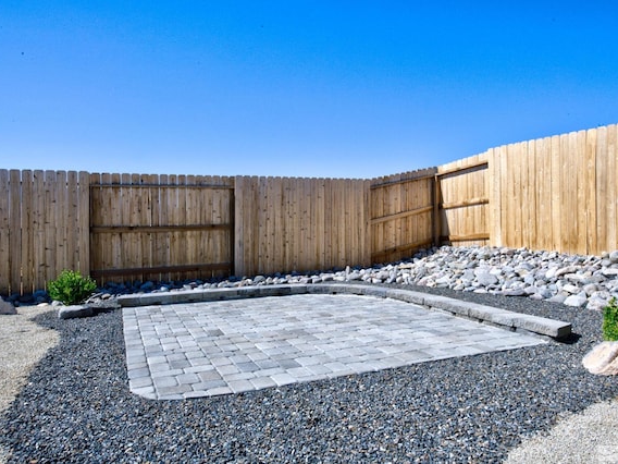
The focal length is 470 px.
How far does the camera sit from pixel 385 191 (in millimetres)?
10188

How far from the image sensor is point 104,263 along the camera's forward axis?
315 inches

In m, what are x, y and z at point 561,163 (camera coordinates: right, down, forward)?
(4.31, -1.16, 7.86)

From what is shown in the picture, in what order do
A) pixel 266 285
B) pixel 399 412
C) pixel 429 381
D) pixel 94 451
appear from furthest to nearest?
1. pixel 266 285
2. pixel 429 381
3. pixel 399 412
4. pixel 94 451

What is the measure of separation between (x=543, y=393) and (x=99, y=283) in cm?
709

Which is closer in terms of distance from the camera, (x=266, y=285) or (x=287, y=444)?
(x=287, y=444)

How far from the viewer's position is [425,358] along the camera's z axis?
3698 millimetres

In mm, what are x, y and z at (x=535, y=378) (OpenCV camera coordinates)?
(1579, 1019, 3214)

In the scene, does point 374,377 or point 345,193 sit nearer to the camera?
point 374,377

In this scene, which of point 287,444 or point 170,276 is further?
point 170,276

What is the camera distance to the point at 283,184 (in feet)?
30.2

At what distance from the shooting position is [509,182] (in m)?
8.88

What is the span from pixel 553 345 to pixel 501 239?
5384 millimetres

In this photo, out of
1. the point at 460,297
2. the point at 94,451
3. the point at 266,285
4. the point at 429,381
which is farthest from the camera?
the point at 266,285

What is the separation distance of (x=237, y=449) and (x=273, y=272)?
6829mm

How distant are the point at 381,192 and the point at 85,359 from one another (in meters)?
7.42

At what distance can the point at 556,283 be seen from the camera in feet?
21.6

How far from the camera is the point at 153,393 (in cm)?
299

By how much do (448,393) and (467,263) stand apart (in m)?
6.07

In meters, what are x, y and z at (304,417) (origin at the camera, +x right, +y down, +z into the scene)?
(-0.03, 1.03, 2.59)

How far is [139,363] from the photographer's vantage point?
3701 mm

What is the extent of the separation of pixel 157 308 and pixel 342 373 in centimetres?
379

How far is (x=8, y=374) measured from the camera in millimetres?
3560
